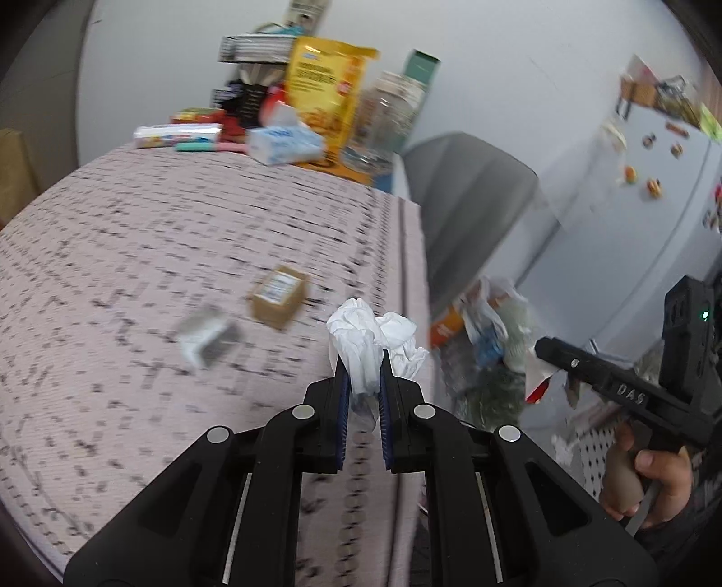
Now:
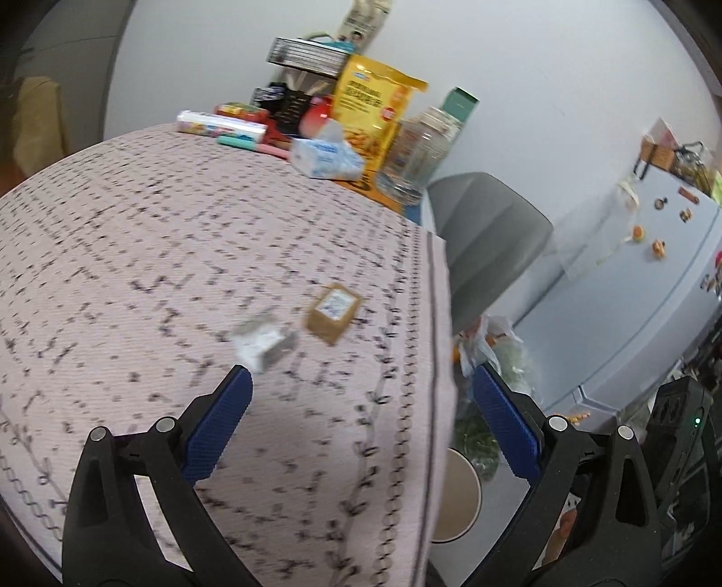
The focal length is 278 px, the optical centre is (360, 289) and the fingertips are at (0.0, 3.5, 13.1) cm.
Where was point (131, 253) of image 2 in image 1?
[94, 274]
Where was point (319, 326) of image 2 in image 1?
[263, 313]
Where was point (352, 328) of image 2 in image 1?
[306, 310]
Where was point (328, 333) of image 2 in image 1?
[274, 319]
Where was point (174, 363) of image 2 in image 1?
[129, 370]
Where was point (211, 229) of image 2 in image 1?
[165, 235]
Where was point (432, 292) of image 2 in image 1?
[402, 260]
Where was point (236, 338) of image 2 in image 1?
[181, 337]
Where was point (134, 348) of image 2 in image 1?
[97, 361]
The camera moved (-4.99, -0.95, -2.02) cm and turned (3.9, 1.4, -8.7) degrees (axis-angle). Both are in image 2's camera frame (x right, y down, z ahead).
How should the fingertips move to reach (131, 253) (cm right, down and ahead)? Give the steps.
In image 1: (94, 274)
Lens distortion: too large to triangulate
Depth: about 19.5 cm
Right of the camera: about -21.6 cm
Down from the camera: about -3.4 cm
Offset = (right, down, depth) - fingertips = (-21.6, -3.4, 19.5) - (0.0, 3.5, 13.1) = (-21.6, -6.9, 6.4) cm
Between the fingers? no
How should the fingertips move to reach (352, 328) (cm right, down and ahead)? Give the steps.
In image 1: (306, 310)
Lens distortion: small
Without the rotation = (306, 310) rotated by (-3.9, -1.4, 8.7) degrees = (295, 320)
Shift in x = 295 - 352 = -57 px
Pixels from centre = 295 - 360 = -65 px
Depth = (focal length * move right - pixels from centre * move ahead) / shift = (278 * (-4.99) - (-65) * (-2.02)) / (-57) = (-1387.22 - 131.3) / (-57) = -1518.52 / (-57) = 26.6 cm
Right of the camera = (x - centre x) * depth / focal length = (352 - 360) * 26.6 / 278 = -0.8 cm
Down from the camera = (y - centre y) * depth / focal length = (328 - 289) * 26.6 / 278 = 3.7 cm
Offset = (right, down, depth) - fingertips = (-0.8, 3.7, 26.6) - (0.0, 3.5, 13.1) = (-0.8, 0.2, 13.5) cm
Between the fingers? no
